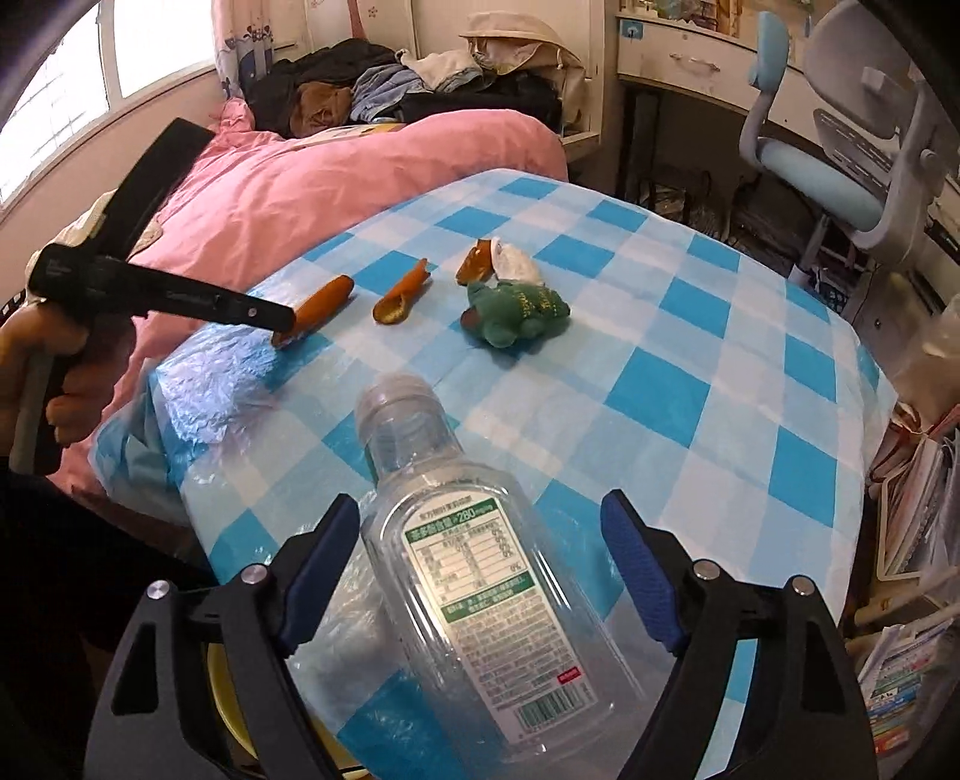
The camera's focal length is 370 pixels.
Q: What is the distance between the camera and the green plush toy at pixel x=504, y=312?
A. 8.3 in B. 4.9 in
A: A
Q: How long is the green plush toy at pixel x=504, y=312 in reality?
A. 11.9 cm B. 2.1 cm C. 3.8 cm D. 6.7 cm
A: D
